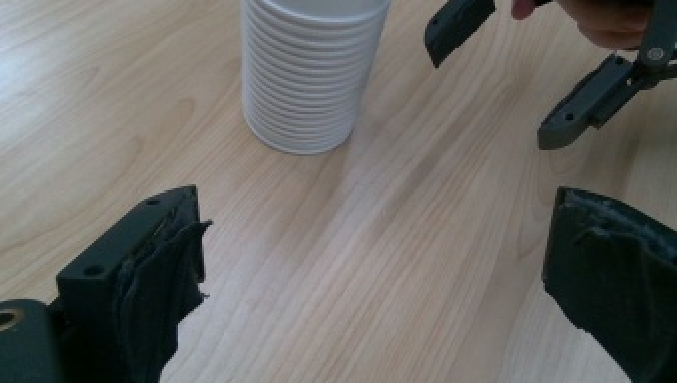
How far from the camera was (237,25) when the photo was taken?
322mm

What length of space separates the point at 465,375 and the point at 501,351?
0.081ft

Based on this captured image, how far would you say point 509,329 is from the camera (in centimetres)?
22.8

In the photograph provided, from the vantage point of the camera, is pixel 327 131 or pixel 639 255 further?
pixel 327 131

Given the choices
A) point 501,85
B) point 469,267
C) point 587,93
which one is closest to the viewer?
point 587,93

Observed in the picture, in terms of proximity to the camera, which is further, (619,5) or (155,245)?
(619,5)

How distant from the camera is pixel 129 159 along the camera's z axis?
9.64 inches

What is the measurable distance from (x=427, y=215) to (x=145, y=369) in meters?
0.206

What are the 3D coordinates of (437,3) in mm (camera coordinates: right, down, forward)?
(86, -163, 382)

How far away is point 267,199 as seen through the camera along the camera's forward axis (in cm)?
24.6

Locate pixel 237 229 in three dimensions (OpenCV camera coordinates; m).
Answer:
(-0.055, 0.021, 0.232)

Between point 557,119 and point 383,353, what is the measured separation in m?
0.130

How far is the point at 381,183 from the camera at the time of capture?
0.265 m

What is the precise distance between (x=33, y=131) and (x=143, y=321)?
232 millimetres

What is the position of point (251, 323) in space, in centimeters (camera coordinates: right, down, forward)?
(-4.2, 6.4, 20.7)

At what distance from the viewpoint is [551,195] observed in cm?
28.4

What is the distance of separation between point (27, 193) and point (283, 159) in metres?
0.138

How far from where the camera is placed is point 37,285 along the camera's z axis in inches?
7.83

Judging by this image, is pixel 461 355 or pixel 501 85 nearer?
pixel 461 355

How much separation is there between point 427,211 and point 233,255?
0.116m

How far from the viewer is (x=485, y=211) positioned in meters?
0.267

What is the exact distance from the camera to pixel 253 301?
0.213 metres

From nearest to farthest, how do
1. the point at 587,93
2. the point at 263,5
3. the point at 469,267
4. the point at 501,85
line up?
the point at 587,93 < the point at 263,5 < the point at 469,267 < the point at 501,85
